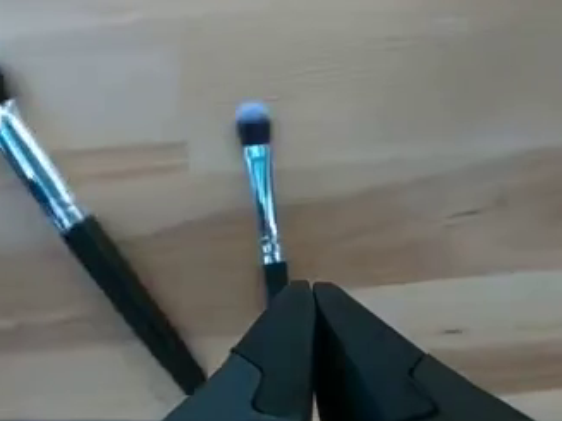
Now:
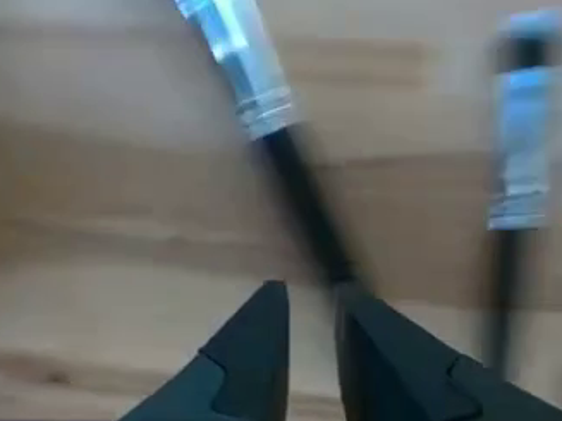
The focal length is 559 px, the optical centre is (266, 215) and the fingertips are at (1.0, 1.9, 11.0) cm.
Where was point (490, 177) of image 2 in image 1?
[256, 225]
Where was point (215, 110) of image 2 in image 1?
[32, 215]
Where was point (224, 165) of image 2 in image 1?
[45, 257]
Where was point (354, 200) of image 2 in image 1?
[153, 264]
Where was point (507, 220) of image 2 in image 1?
[275, 256]
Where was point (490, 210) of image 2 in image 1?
[263, 250]
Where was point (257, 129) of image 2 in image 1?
[68, 222]
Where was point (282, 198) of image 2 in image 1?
[100, 273]
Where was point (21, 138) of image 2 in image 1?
out of view
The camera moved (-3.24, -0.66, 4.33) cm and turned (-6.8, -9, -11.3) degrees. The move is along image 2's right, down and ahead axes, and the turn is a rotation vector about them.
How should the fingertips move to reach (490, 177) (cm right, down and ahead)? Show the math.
In image 1: (256, 225)
Lens distortion: small
Without the rotation = (256, 225) rotated by (6.8, 9, 11.3) degrees = (349, 165)
Parallax in x = 349 - 490 = -141 px
Pixels from centre = 349 - 266 = 83 px
Depth = (focal length · move right - pixels from centre · move ahead) / parallax = (559 · (-3.24) - 83 · 4.33) / (-141) = (-1811.16 - 359.39) / (-141) = -2170.55 / (-141) = 15.4 cm
Right of the camera = (x - centre x) · depth / focal length = (490 - 266) · 15.4 / 559 = 6.2 cm
Down from the camera = (y - centre y) · depth / focal length = (177 - 215) · 15.4 / 559 = -1.0 cm
Offset = (right, down, depth) - fingertips = (6.2, -1.0, 15.4) - (1.0, 1.9, 11.0) = (5.2, -2.9, 4.4) cm
Would closing now pinch that exact spot? no
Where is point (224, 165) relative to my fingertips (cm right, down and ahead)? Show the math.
In image 1: (45, 257)
Lens distortion: small
Without the rotation = (45, 257) rotated by (6.8, 9, 11.3) degrees = (143, 157)
Parallax in x = 143 - 224 = -81 px
Pixels from centre = 143 - 266 = -123 px
Depth = (focal length · move right - pixels from centre · move ahead) / parallax = (559 · (-3.24) - (-123) · 4.33) / (-81) = (-1811.16 - (-532.59)) / (-81) = -1278.57 / (-81) = 15.8 cm
Right of the camera = (x - centre x) · depth / focal length = (224 - 266) · 15.8 / 559 = -1.2 cm
Down from the camera = (y - centre y) · depth / focal length = (165 - 215) · 15.8 / 559 = -1.4 cm
Offset = (right, down, depth) - fingertips = (-1.2, -1.4, 15.8) - (1.0, 1.9, 11.0) = (-2.2, -3.3, 4.8) cm
Would closing now pinch that exact spot? no
